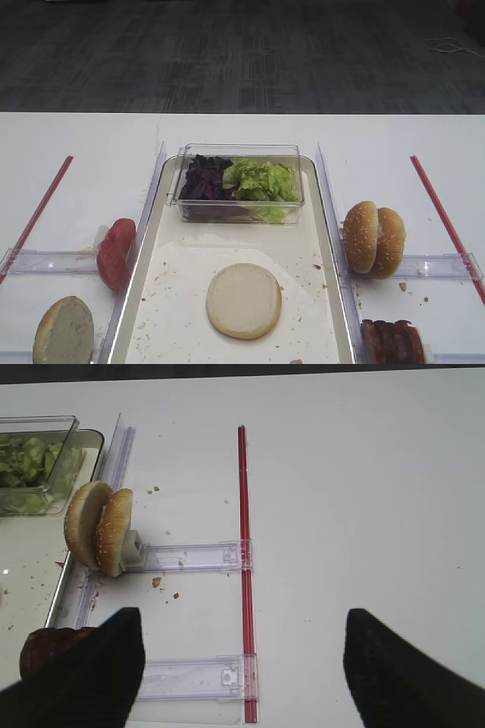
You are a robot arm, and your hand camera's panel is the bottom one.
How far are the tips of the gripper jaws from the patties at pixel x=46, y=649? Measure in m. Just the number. 0.238
